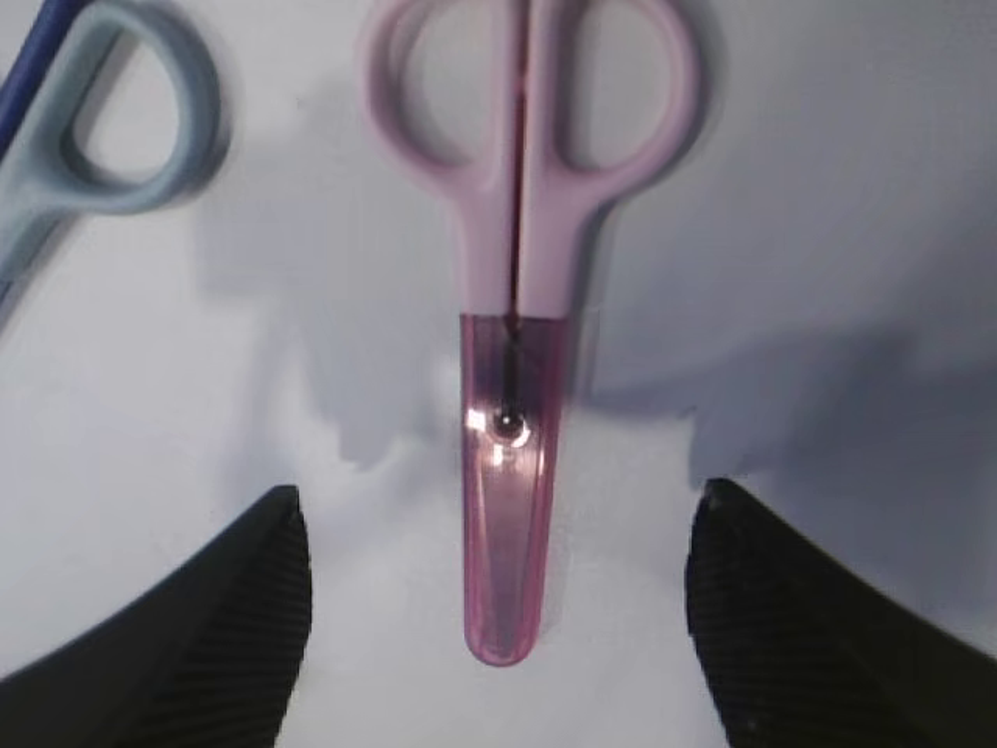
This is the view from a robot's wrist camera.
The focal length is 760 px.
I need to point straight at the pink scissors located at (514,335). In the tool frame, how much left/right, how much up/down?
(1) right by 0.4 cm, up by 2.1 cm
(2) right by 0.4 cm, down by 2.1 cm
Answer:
(1)
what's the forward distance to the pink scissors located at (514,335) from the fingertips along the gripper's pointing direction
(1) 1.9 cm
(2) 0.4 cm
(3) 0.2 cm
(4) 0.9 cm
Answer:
(1)
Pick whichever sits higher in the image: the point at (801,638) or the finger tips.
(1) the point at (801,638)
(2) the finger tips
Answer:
(2)
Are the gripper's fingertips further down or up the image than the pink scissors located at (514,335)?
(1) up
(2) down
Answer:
(2)
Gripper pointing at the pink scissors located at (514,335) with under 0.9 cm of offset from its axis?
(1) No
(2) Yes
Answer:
(1)
